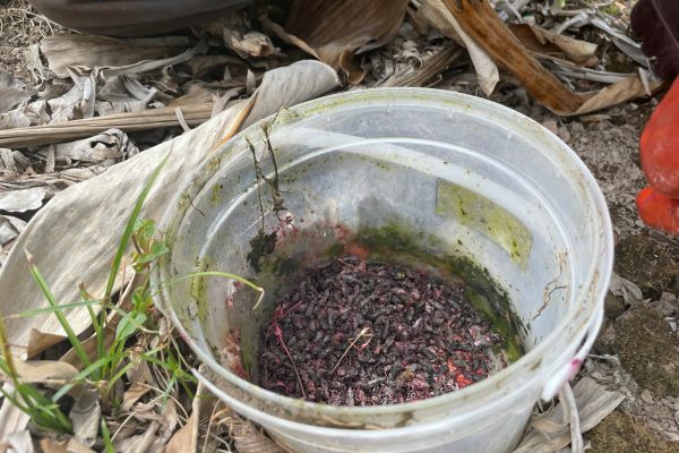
**Question:** How wide must the gripper open to fit around the green grass blade near (125, 246) (cm)?
**Answer:** 0.4 cm

**Question:** The length of the bucket rim near (490, 383) is what (cm)?
**Answer:** 26.5 cm

**Question:** distance camera the bucket rim near (490, 383)
Measure in cm.
**Answer:** 59.1 cm

